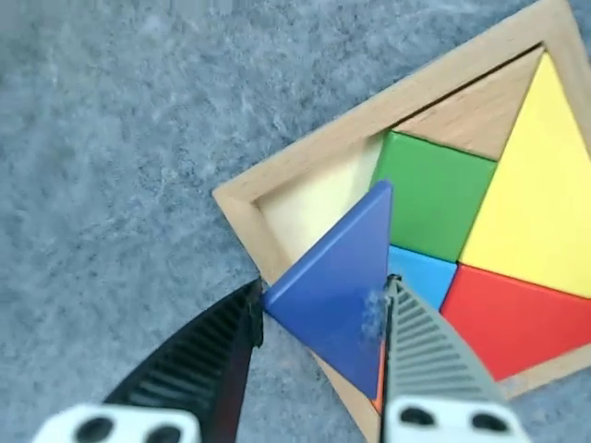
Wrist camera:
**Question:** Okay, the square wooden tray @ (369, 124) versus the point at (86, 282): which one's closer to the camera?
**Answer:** Should be the square wooden tray @ (369, 124).

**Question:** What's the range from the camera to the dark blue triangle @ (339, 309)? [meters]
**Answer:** 0.124 meters from the camera.

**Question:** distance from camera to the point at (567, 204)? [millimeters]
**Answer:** It's about 133 millimeters away.

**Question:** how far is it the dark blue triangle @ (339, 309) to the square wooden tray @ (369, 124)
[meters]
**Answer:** It's about 0.058 meters.

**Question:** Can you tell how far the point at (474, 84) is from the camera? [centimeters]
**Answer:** The point at (474, 84) sits about 12.7 centimeters away.

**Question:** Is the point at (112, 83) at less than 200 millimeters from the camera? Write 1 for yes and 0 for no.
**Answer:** 1

